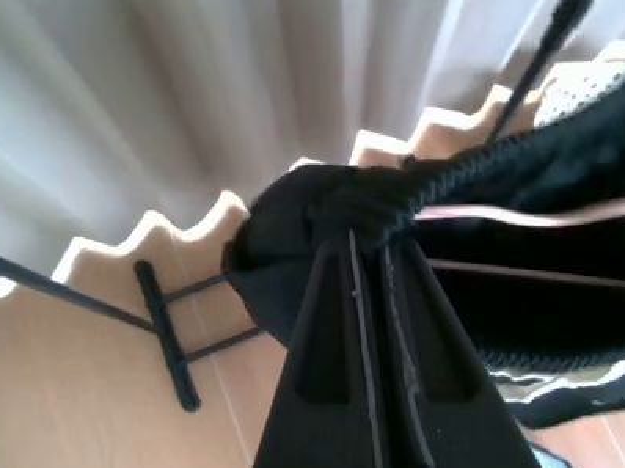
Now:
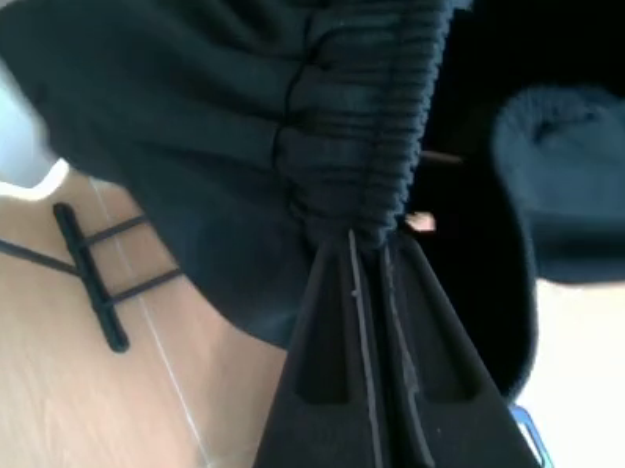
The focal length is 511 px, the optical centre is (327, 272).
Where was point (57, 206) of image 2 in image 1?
[138, 263]
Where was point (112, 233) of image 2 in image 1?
[189, 291]
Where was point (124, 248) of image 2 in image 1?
[200, 308]
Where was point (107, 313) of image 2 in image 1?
[181, 372]
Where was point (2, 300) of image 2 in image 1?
[80, 354]
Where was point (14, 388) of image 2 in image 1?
[86, 443]
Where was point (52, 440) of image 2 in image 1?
out of view
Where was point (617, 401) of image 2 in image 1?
out of view
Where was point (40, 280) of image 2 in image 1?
[117, 335]
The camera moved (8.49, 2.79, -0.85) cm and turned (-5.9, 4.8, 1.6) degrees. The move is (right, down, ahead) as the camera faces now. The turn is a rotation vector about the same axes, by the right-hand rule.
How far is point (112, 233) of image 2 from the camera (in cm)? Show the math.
In image 1: (189, 291)
Lens distortion: small
Without the rotation = (189, 291) rotated by (5.9, -4.8, -1.6) degrees = (142, 243)
Shift in x = 142 - 112 = 30 px
Pixels from centre = 142 - 327 = -185 px
Depth = (focal length * move right - pixels from centre * move ahead) / shift = (511 * 8.49 - (-185) * (-0.85)) / 30 = (4338.39 - 157.25) / 30 = 4181.14 / 30 = 139.4 cm
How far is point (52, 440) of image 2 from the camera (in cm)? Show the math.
In image 1: out of view, so can't triangulate
Depth ~ 126.5 cm
